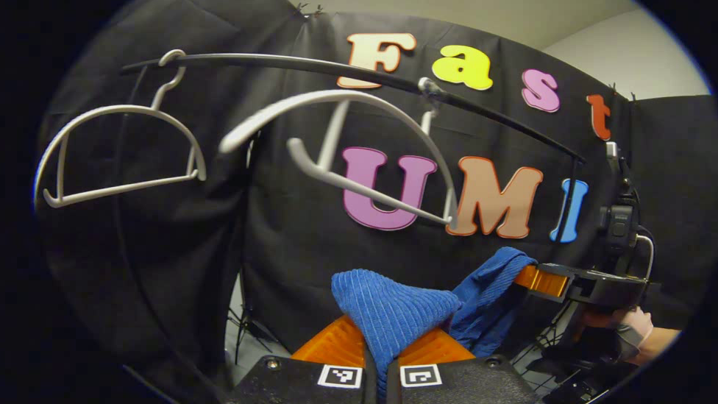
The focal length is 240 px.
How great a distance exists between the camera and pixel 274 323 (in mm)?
911

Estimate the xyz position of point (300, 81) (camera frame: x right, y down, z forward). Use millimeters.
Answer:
(-226, -497, 741)

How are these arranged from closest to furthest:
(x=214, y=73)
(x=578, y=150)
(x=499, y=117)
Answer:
(x=499, y=117) < (x=214, y=73) < (x=578, y=150)

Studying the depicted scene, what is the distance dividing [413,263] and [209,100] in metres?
0.87

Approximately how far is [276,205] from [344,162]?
303mm

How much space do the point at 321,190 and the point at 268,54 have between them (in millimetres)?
618

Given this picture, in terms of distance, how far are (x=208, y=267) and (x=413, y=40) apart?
1.13 metres

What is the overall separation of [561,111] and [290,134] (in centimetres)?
104.5

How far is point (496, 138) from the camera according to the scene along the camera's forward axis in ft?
2.16

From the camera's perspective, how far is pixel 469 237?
0.71 meters

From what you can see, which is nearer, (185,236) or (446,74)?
(185,236)

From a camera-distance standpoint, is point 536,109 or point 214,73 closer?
point 214,73

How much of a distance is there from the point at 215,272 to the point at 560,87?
1.53 metres

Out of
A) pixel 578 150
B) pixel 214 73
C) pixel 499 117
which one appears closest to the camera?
pixel 499 117

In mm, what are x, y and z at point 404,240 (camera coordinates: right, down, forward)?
(150, 144, 754)

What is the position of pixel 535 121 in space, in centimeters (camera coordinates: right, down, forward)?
(63.0, -32.8, 62.3)

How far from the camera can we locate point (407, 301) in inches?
4.50

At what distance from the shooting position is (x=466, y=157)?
0.68 m

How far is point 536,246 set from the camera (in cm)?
68.1

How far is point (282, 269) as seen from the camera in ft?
2.74

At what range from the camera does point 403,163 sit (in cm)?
71.6

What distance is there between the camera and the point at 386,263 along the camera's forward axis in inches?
30.49
